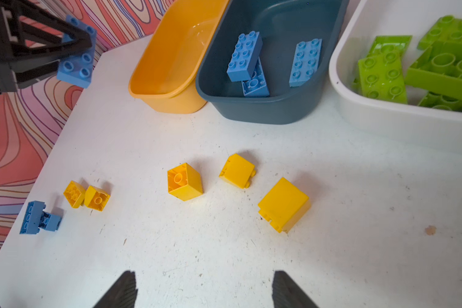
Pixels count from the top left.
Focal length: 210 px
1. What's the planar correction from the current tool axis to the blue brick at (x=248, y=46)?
Aligning the claw with the blue brick at (x=248, y=46) in the tool frame takes 2.8 inches to the right and 3.8 inches up.
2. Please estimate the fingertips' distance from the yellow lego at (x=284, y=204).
The Euclidean distance from the gripper fingertips to the yellow lego at (x=284, y=204) is 5.4 inches.
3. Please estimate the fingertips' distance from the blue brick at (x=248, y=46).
The Euclidean distance from the gripper fingertips to the blue brick at (x=248, y=46) is 11.5 inches.
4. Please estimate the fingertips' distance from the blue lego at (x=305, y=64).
The Euclidean distance from the gripper fingertips to the blue lego at (x=305, y=64) is 11.3 inches.
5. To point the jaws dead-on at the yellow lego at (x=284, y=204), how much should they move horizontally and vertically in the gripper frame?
The in-plane displacement from the gripper axis to the yellow lego at (x=284, y=204) amounts to 3.3 inches to the right and 1.4 inches down.
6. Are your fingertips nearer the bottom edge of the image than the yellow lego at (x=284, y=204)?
Yes.
